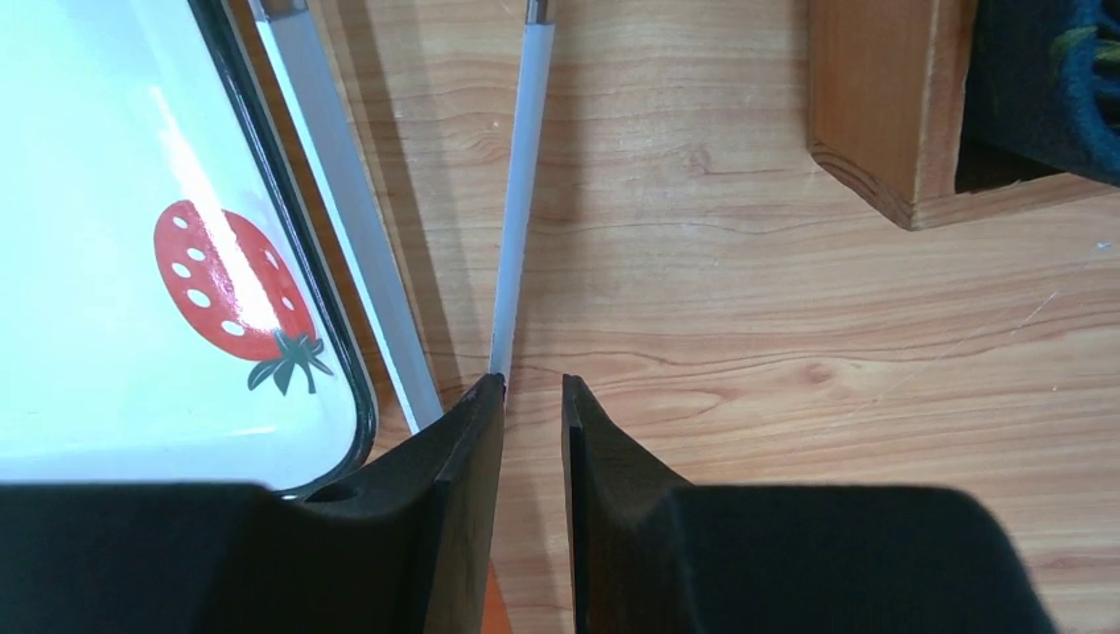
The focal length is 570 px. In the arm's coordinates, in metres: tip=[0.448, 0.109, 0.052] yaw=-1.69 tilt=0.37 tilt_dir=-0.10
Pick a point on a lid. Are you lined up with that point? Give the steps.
Lid: pixel (184, 373)
Where the gripper would land: (535, 334)
Gap right in the picture ≈ -0.112 m
Gap up in the picture ≈ -0.014 m
Picture right, in the arm's axes = (cos(yaw), sin(yaw)) = (cos(-1.69), sin(-1.69)) = (-0.119, -0.993)
Picture up, in the arm's axes = (-sin(yaw), cos(yaw)) = (0.993, -0.119)
Move = gap right × picture right + gap up × picture up = -0.112 × (-0.119, -0.993) + (-0.014) × (0.993, -0.119) = (-0.001, 0.113) m
Goal = tip + move = (0.448, 0.109) + (-0.001, 0.113) = (0.447, 0.222) m
Length of the move = √((-0.001)² + 0.113²) = 0.113 m
Lined up (within 0.02 m)? 0.113 ≥ 0.02, so no
